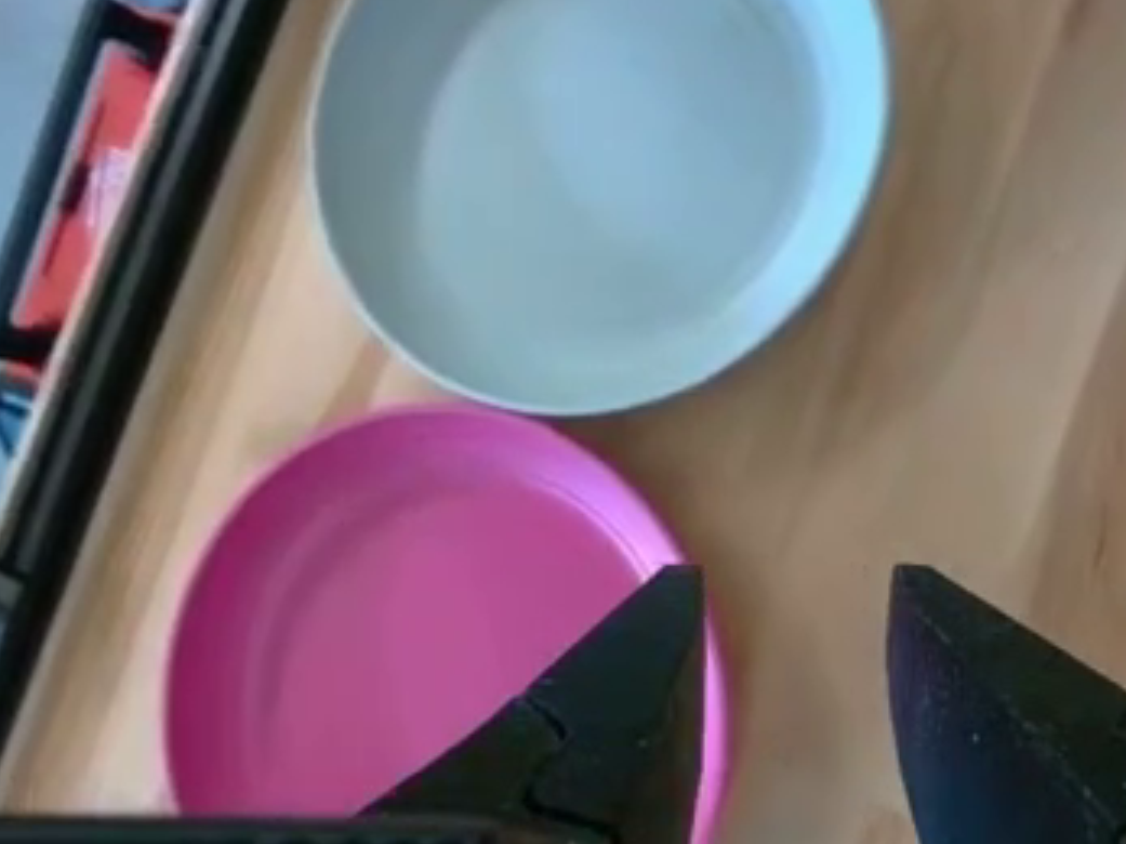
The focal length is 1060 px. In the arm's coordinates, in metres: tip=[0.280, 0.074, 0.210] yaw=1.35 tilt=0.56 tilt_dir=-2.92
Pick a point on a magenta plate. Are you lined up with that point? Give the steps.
Magenta plate: at (436, 546)
Going straight down, the gripper lands at: (942, 600)
Gap right in the picture ≈ -0.166 m
Gap up in the picture ≈ 0.019 m
Picture right, in the arm's axes = (cos(yaw), sin(yaw)) = (cos(1.35), sin(1.35)) = (0.219, 0.976)
Picture up, in the arm's axes = (-sin(yaw), cos(yaw)) = (-0.976, 0.219)
Move = gap right × picture right + gap up × picture up = -0.166 × (0.219, 0.976) + 0.019 × (-0.976, 0.219) = (-0.055, -0.158) m
New position = tip + move = (0.280, 0.074) + (-0.055, -0.158) = (0.225, -0.084) m
Distance to move = √((-0.055)² + (-0.158)²) = 0.167 m
Lined up (within 0.02 m)? 0.167 ≥ 0.02, so no
